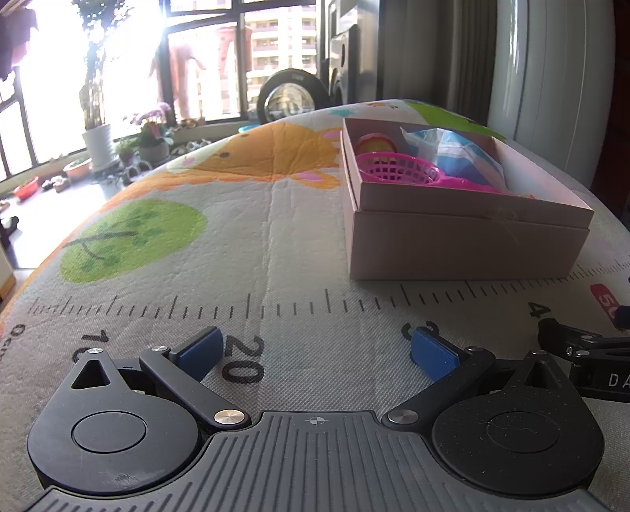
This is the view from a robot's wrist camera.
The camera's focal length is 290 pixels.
distance from camera to the washing machine door at (291,99) (centimetres) ... 149
est. distance the washing machine door at (291,99) to the pale cardboard box at (469,244) (centimetres) ... 162
range the surface at (107,118) to the mat at (236,244) (centimetres) ... 274
d(the surface at (384,406), the surface at (458,102)) (centimetres) ... 77
larger camera distance the pale cardboard box at (469,244) or the surface at (458,102) ... surface at (458,102)
camera depth of the surface at (438,199) (centimetres) ... 15
the mat at (236,244) vs the surface at (107,118) nearer ... mat at (236,244)
